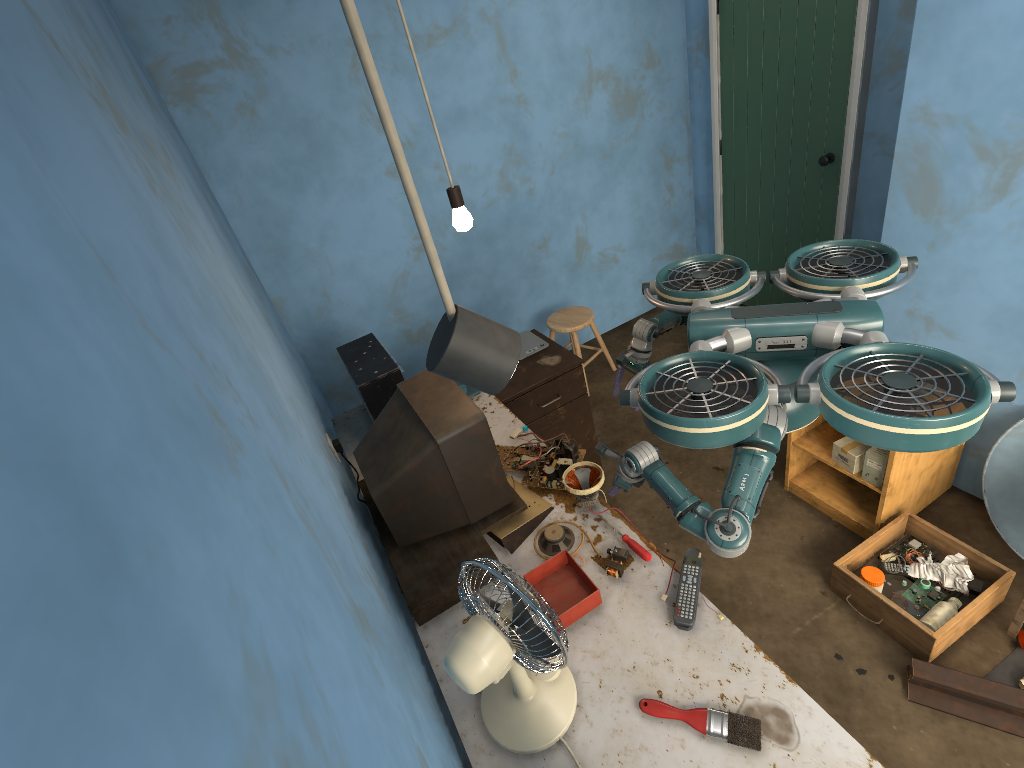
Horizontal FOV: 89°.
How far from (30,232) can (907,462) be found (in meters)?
2.268

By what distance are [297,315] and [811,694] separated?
272.4 cm

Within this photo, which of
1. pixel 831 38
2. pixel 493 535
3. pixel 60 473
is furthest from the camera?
pixel 831 38

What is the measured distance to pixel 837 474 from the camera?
2222 millimetres

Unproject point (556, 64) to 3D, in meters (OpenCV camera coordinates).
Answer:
(0.246, -1.763, 2.871)

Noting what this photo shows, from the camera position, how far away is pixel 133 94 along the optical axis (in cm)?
125.4

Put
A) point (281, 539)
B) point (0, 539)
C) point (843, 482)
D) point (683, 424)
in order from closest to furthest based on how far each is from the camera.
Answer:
point (0, 539)
point (281, 539)
point (683, 424)
point (843, 482)

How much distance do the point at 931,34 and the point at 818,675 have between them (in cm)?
200.2

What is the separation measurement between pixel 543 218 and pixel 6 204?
3.070 m

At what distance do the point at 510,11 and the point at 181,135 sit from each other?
1693mm

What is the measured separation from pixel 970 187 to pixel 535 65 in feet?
6.858

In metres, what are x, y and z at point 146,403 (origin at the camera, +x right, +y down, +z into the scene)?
(-0.269, 0.014, 0.382)

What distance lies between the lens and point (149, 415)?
377mm

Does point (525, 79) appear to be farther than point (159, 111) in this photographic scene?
Yes

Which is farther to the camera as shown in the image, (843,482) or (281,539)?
(843,482)

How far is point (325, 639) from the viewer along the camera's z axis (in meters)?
0.538

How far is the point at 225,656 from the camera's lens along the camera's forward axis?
0.309 meters

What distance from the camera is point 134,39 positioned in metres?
2.063

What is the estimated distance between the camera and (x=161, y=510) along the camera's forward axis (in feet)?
1.054

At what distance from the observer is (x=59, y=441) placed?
0.827 ft

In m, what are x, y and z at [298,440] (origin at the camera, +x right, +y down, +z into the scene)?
(-0.445, 0.118, 1.083)

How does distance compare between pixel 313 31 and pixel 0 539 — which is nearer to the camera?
pixel 0 539

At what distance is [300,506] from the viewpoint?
757 millimetres
